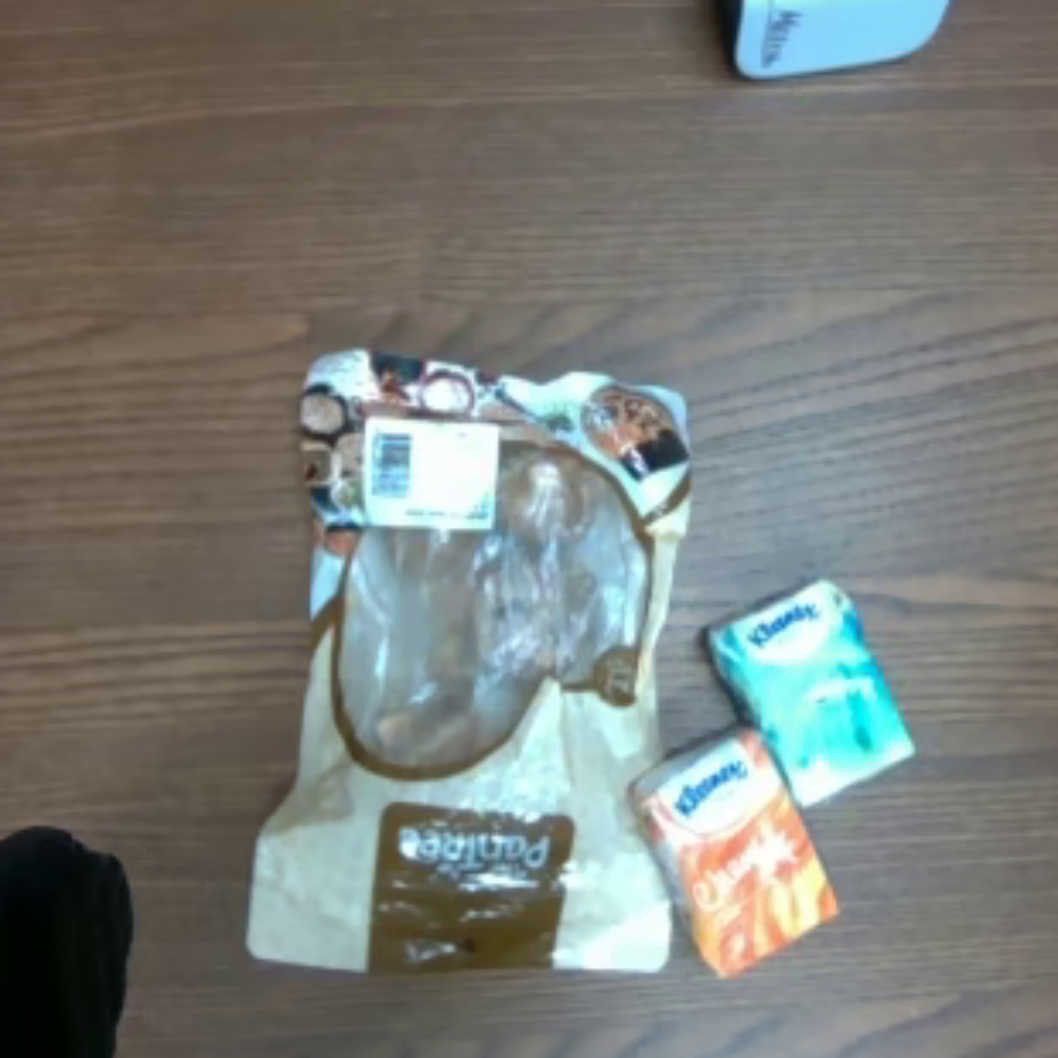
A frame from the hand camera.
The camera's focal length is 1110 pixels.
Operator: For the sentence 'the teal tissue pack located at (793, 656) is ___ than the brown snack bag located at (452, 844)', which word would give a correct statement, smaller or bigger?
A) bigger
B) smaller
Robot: B)
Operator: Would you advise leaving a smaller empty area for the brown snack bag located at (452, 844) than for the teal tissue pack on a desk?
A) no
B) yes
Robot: A)
